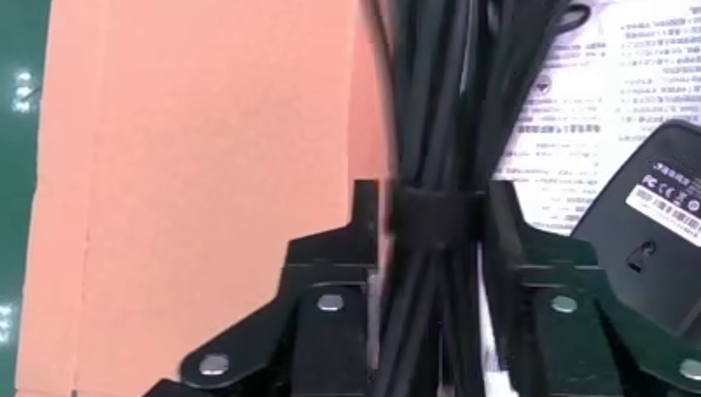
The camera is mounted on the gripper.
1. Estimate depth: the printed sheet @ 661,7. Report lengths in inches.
10.8
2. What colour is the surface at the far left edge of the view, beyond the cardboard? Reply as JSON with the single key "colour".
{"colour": "green"}
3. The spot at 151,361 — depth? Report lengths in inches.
15.9
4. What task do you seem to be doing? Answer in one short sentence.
I seem to be picking up or moving a bundle of black cable.
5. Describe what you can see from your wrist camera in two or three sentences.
My black gripper is closed around a bundle of black cable, which rises up the middle of the view. Behind it on the left is a flat piece of orange-tan cardboard, with a bit of green surface at the far left edge. On the right are paper covered in small print and a black device with a white label.
